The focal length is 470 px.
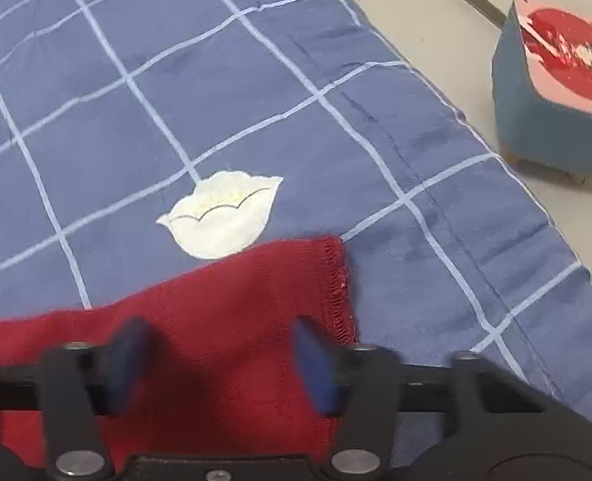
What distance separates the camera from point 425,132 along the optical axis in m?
0.196

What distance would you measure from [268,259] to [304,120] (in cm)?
6.8

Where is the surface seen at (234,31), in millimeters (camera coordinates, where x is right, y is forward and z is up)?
(-29, 218, 105)

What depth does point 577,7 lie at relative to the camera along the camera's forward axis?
749mm

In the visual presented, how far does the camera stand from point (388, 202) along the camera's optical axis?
0.181 meters

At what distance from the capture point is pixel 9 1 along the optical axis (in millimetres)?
255

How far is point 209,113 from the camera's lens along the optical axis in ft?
0.666

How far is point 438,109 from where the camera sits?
0.664 ft

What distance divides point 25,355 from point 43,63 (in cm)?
16.4

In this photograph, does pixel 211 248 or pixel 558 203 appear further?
pixel 558 203

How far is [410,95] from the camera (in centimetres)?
20.4

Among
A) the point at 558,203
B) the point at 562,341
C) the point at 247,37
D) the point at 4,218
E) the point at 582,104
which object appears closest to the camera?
the point at 562,341

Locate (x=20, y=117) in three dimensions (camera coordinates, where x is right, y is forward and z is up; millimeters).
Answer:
(-143, 210, 65)

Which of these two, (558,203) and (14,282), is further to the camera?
(558,203)

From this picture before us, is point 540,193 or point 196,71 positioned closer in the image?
point 196,71

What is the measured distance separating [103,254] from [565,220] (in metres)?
0.836

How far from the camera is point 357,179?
18.6 centimetres

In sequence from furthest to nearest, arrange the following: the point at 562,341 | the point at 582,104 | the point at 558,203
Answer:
the point at 558,203 > the point at 582,104 > the point at 562,341

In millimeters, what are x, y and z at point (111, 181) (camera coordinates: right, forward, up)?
(-81, 194, 26)

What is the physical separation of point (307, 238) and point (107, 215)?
3.41 inches

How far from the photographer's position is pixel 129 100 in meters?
0.208

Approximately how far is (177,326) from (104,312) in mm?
34

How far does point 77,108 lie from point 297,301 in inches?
5.74
